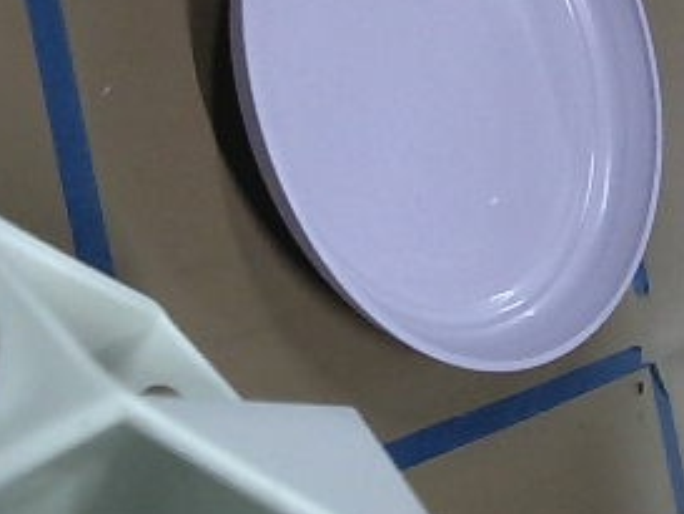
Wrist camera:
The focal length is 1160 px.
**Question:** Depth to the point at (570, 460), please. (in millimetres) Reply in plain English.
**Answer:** The point at (570, 460) appears at a camera distance of 418 mm.

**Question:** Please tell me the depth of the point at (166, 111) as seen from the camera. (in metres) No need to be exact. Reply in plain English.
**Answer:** Measured from the camera, the point at (166, 111) is 0.32 m away.

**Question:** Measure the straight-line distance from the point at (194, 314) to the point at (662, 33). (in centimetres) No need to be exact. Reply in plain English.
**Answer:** Measured point to point, the point at (194, 314) and the point at (662, 33) are 27 cm apart.

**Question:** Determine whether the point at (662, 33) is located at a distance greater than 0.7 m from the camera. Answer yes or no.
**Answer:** no

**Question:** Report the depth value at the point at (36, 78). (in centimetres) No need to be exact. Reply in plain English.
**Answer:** Along the camera's viewing axis, the point at (36, 78) is 29 cm out.

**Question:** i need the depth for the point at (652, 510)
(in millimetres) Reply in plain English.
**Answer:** The camera is separated from the point at (652, 510) by 450 mm.

